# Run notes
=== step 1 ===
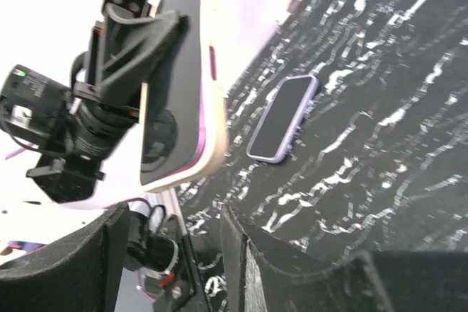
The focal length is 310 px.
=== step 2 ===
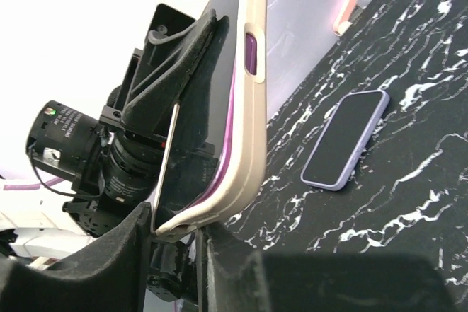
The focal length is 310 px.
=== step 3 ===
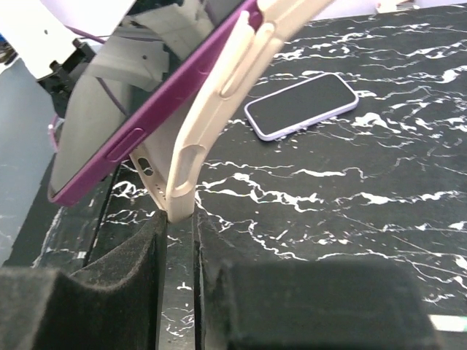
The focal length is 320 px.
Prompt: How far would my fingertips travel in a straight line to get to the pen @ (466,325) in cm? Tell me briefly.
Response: 30.0 cm from the fingertips.

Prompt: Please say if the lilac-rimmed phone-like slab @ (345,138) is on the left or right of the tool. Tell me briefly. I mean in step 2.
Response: Looks like right.

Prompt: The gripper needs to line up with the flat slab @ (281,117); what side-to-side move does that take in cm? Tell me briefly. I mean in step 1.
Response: Looks like 15.9 cm to the right.

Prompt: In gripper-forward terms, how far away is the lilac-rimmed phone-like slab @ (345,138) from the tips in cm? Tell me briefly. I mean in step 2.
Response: It's 22.0 cm.

